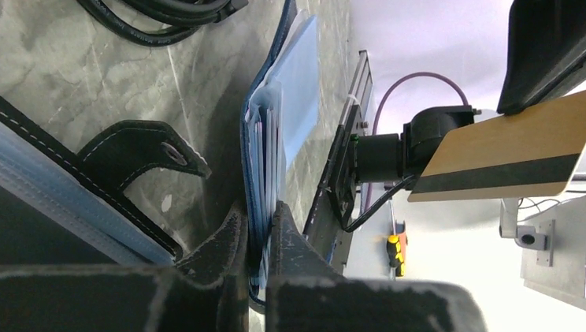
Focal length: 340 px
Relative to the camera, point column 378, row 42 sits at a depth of 64.2 centimeters.
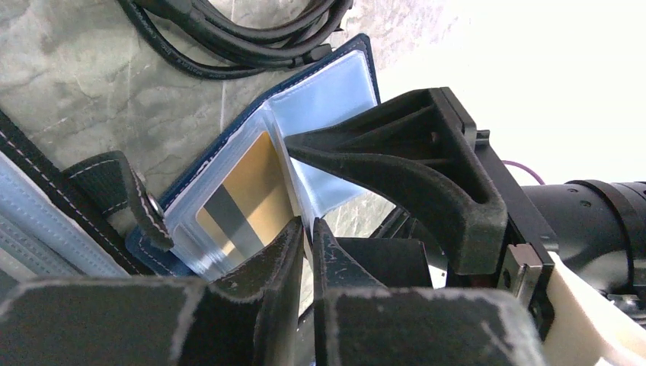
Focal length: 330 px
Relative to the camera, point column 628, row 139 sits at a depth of 48.1 centimeters.
